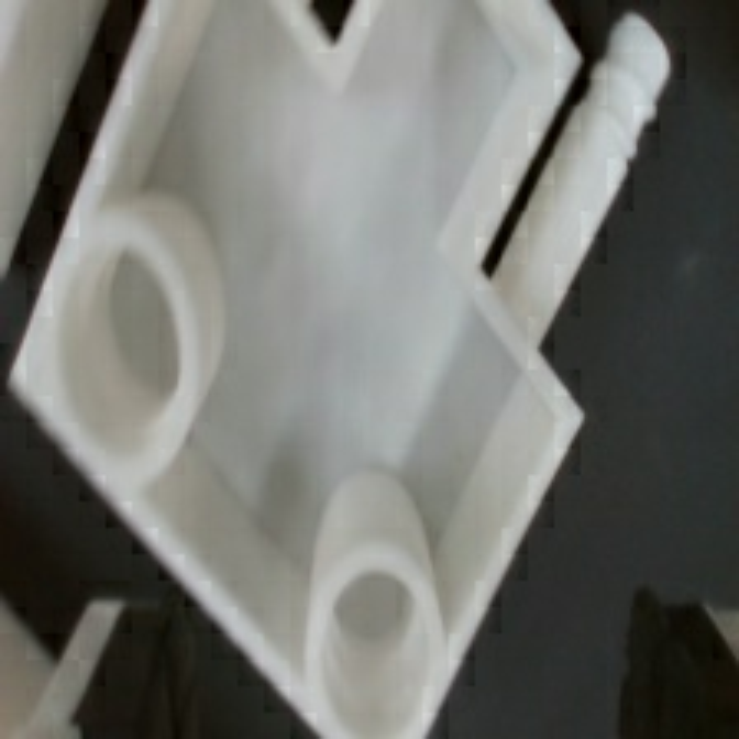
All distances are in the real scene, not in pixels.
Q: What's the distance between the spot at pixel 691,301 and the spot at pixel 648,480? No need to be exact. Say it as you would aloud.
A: Three centimetres
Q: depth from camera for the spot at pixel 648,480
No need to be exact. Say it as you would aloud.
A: Fifteen centimetres
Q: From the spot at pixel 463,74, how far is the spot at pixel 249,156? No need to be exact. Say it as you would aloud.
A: Five centimetres
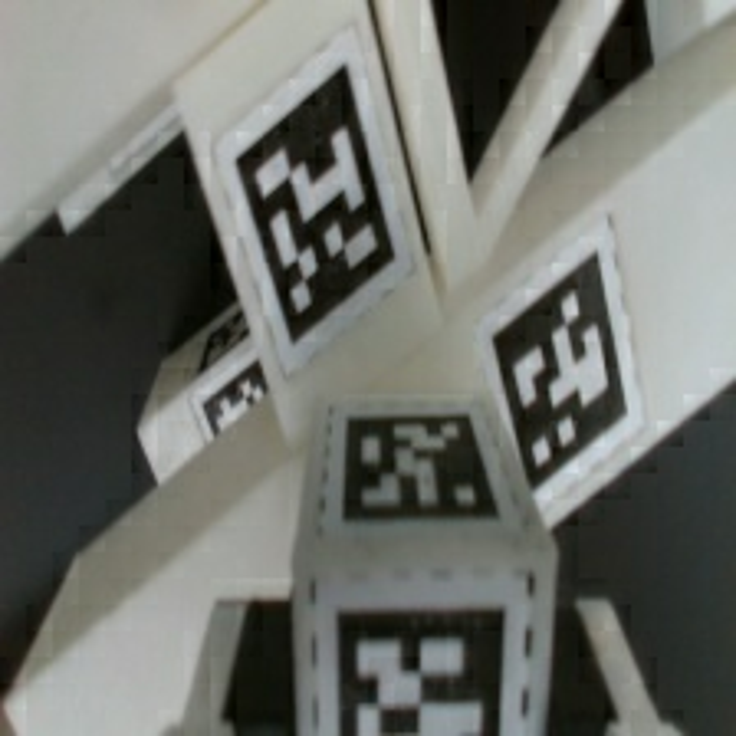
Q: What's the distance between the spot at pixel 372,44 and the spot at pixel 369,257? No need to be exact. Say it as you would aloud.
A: Two centimetres
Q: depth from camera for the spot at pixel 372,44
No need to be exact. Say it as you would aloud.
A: Ten centimetres
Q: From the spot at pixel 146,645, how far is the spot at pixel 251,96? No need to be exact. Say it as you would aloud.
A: Seven centimetres
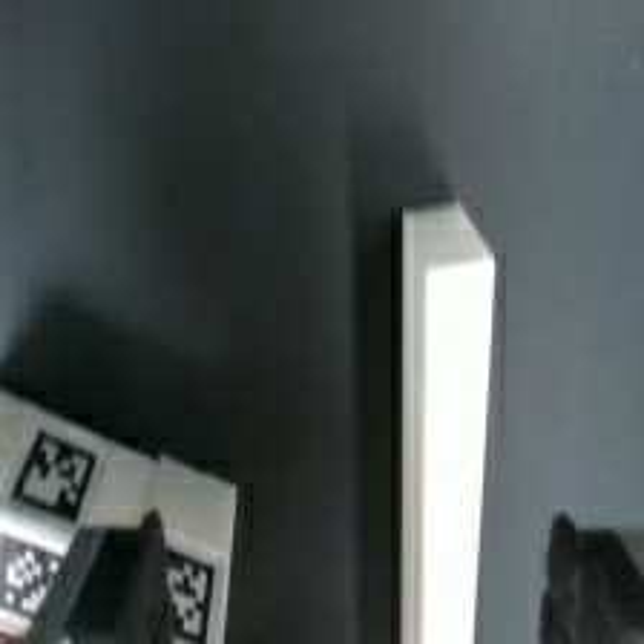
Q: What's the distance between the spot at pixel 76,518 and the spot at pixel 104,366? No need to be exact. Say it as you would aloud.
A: Three centimetres
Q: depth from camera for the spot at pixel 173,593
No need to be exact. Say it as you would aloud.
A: Fifteen centimetres
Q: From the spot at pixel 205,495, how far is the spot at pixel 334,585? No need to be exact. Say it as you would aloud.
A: Six centimetres
